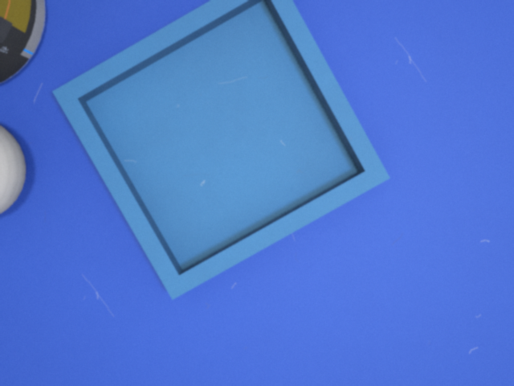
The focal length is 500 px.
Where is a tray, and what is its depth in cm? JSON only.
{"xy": [221, 136], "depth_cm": 21.2}
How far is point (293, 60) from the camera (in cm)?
21.0
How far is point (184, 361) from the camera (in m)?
0.220
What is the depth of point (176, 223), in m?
0.214
